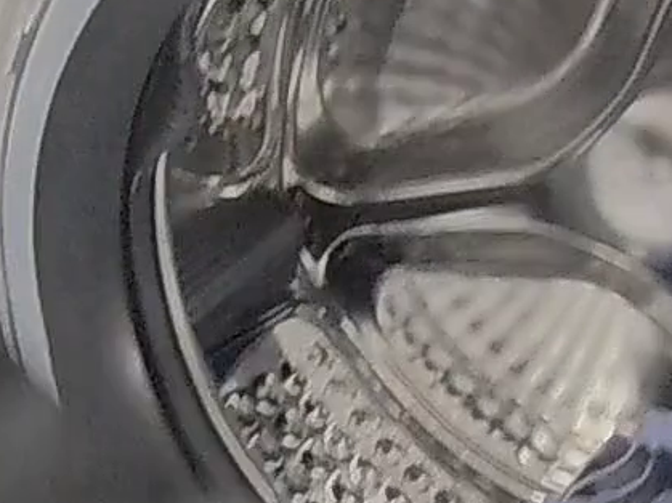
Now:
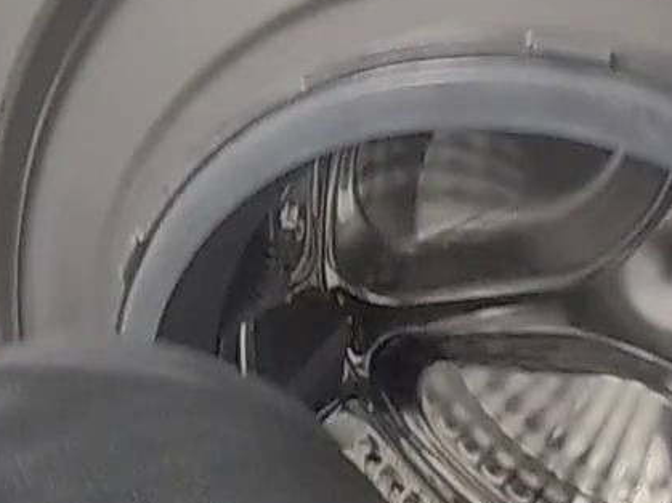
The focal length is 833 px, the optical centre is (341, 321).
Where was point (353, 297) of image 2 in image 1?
[311, 195]
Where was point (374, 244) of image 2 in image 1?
[333, 137]
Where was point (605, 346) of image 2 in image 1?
[569, 246]
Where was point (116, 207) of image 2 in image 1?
out of view
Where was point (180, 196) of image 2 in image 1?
out of view
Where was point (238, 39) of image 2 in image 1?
out of view
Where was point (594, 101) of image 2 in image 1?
out of view
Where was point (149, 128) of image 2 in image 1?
out of view
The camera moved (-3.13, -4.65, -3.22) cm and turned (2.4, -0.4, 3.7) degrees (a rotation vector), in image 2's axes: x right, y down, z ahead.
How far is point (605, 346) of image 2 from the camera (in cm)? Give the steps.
Match in image 1: (569, 246)
Lens distortion: too large to triangulate
Depth ≈ 50.5 cm
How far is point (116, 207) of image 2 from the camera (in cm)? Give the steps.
Match in image 1: out of view, so can't triangulate
Depth ≈ 28.1 cm
